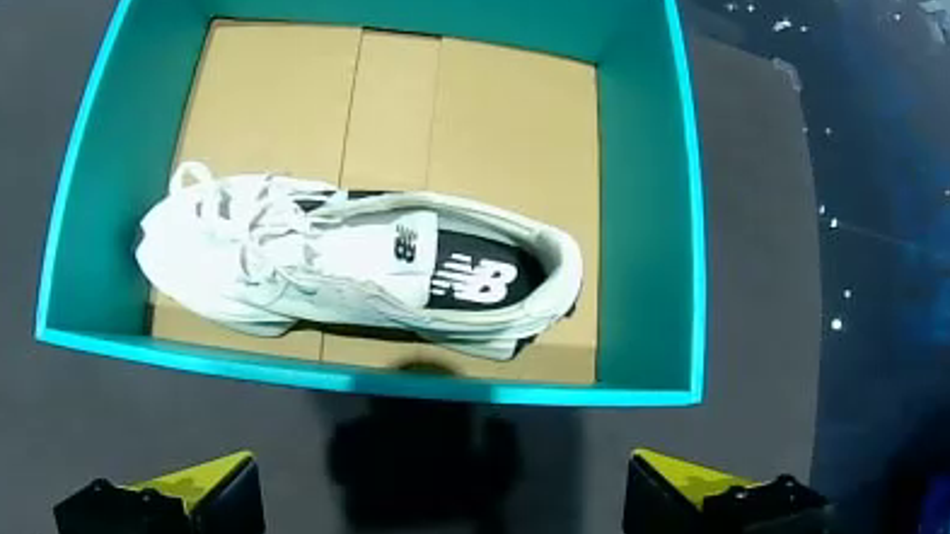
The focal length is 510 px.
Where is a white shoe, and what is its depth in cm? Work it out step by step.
Position in the image: (349, 267)
Endpoints: (350, 330), (367, 196)
Size in the image = √((367 − 350)² + (330 − 196)²) = 135 px
Physical size ≈ 7.6 cm
Distance from the camera = focal length × physical size ÷ size in the image = 510 × 7.6 ÷ 135 = 28.7 cm
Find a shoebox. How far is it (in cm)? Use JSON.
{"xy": [639, 182], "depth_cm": 34.0}
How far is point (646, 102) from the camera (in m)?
0.330
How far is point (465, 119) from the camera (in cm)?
40.3
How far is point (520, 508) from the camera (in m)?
0.369
